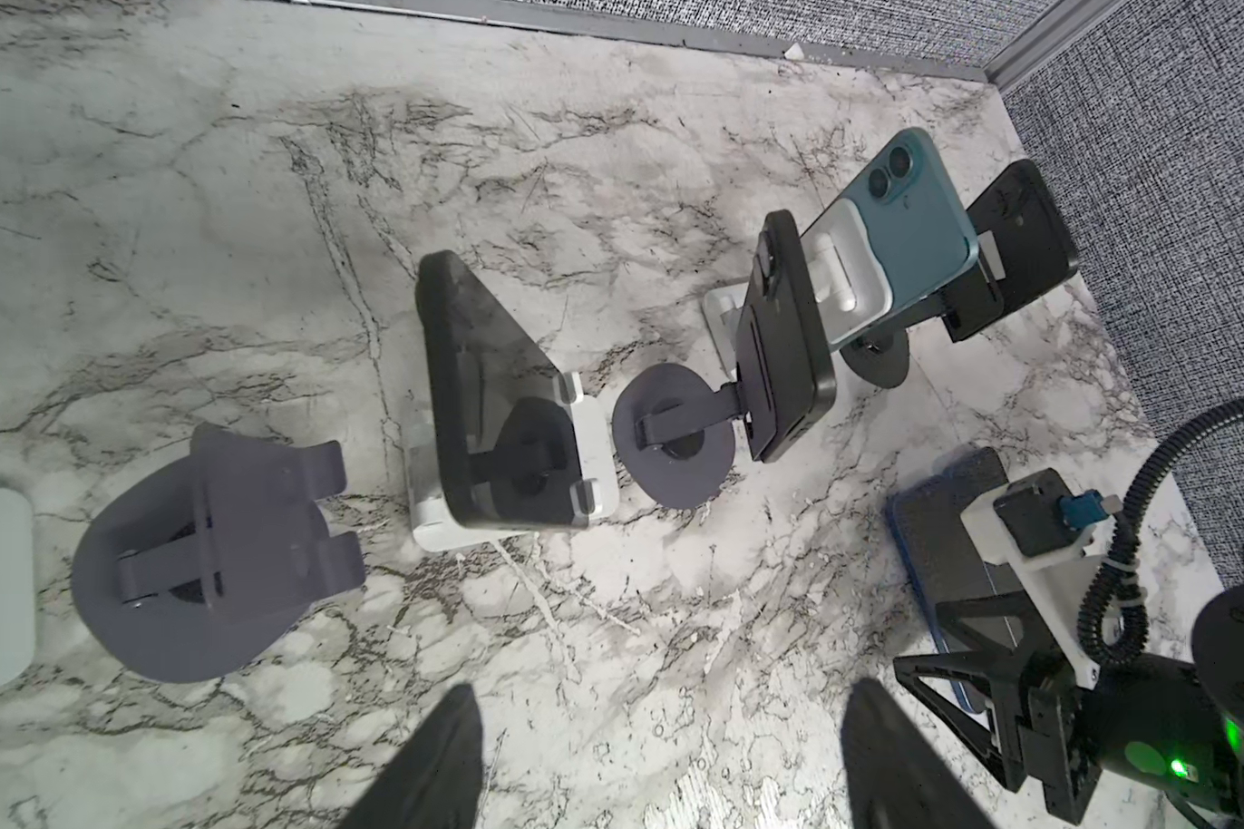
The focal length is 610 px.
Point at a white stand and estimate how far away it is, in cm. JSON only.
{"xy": [426, 530], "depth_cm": 28.7}
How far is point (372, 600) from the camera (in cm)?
27.9
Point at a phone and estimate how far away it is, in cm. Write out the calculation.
Location: (499, 390)
Edge pixels: (486, 287), (517, 527)
Apparent size = sqrt((517 - 486)**2 + (527 - 287)**2) = 242 px
Real size ~ 7.1 cm
Distance = focal length * real size / apparent size = 610 * 7.1 / 242 = 17.9 cm
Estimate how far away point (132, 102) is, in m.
0.294
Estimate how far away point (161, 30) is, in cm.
31.1
